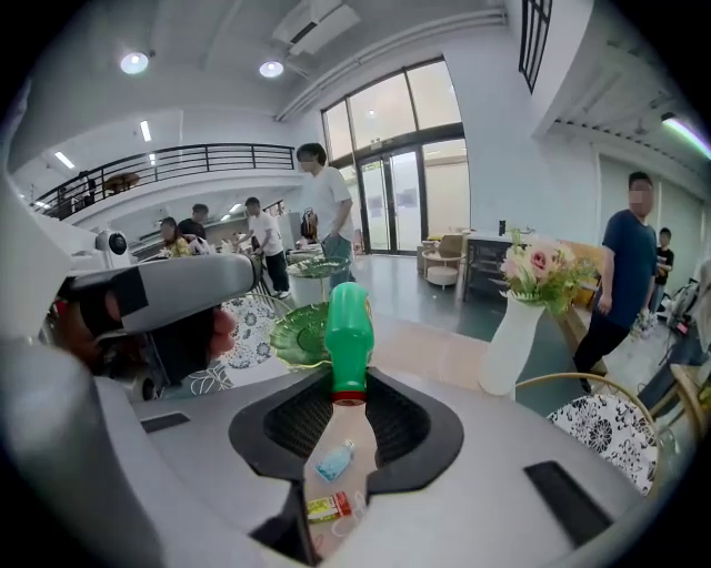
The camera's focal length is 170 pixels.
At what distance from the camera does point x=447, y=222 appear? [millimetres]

Roughly 3072 millimetres

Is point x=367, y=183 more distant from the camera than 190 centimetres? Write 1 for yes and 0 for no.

1

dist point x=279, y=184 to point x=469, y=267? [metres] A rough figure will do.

Roughly 4.92 metres

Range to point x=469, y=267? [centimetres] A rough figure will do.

Roughly 176 centimetres

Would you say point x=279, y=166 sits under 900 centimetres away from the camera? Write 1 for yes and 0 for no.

1

